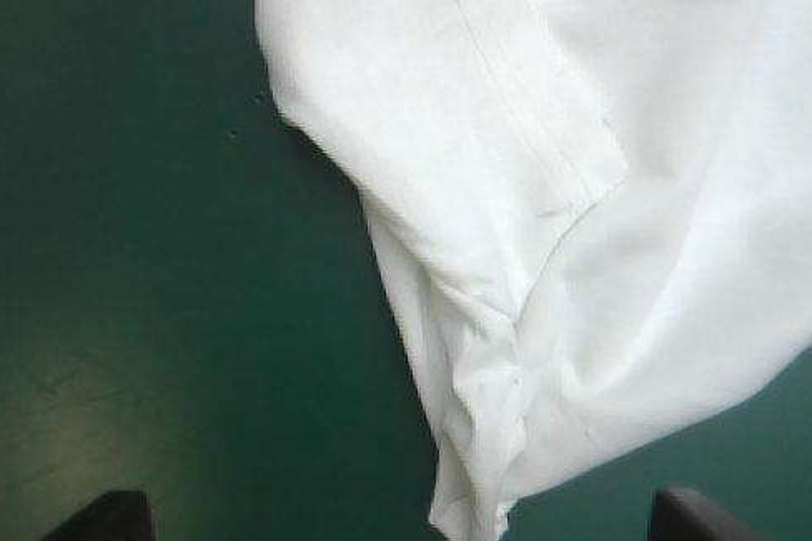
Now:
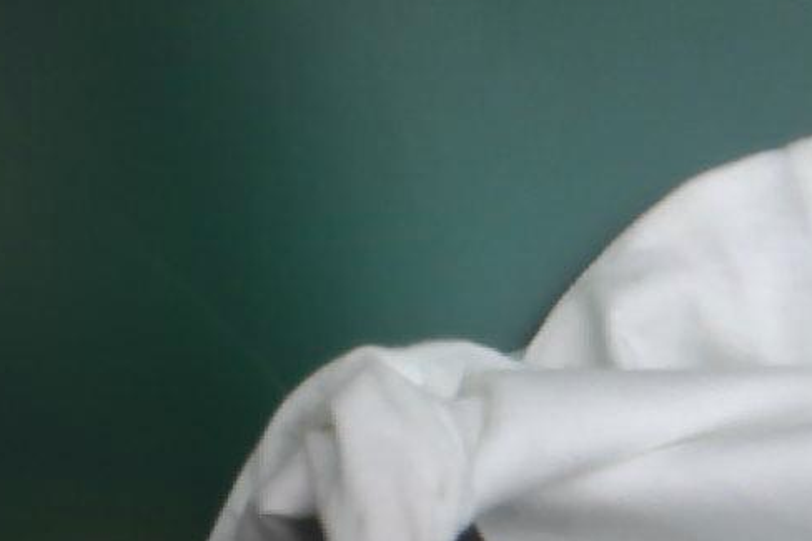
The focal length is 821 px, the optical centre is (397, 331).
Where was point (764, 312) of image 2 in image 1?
out of view
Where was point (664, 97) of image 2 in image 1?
out of view
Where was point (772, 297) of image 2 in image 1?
out of view
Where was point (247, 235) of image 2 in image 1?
out of view
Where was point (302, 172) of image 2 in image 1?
out of view
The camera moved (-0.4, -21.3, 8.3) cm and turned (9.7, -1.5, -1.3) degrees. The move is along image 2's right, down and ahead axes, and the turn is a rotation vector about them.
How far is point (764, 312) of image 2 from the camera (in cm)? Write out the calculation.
Match in image 1: out of view, so can't triangulate
Depth ≈ 18.9 cm
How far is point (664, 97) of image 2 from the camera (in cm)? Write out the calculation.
Match in image 1: out of view, so can't triangulate
Depth ≈ 20.6 cm
